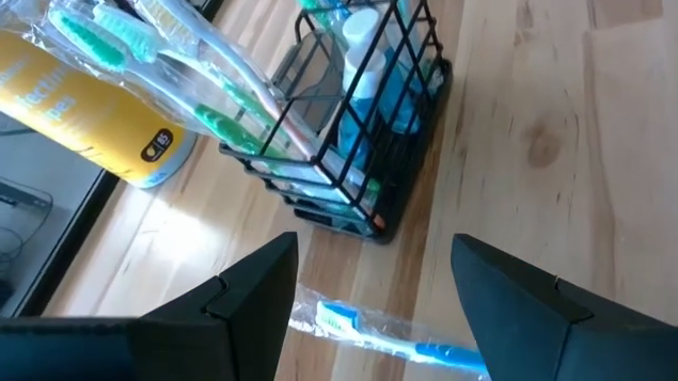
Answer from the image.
**Find the distance between the blue toothbrush located at (391, 343) and the spot at pixel (202, 171).**
10.8 inches.

**How far off is the blue toothbrush located at (391, 343) from whoever took this picture?**
7.7 inches.

**The spot at pixel (567, 154) is how far from the spot at pixel (29, 167)?**
150.9 inches.

**For the spot at pixel (29, 167) and the spot at pixel (567, 154), whose distance to the camera is larger?**
The spot at pixel (29, 167).

**Could you work out the distance between the spot at pixel (106, 227) and the spot at pixel (135, 49)?**
12.6 inches.

**I need to know if the spot at pixel (106, 227) is closer than 8 inches to the camera. Write 1 for yes and 0 for no.**
0

**Which is at less depth: the spot at pixel (135, 49) or the spot at pixel (330, 265)?**
The spot at pixel (135, 49).

